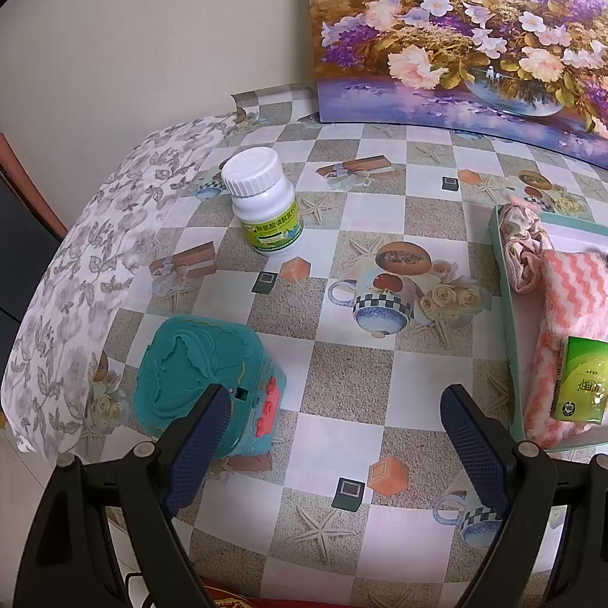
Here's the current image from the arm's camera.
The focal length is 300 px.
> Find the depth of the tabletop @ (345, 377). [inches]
9.2 in.
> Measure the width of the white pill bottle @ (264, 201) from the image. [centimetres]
5.6 cm.
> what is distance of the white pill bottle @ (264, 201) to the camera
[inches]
9.3 in.
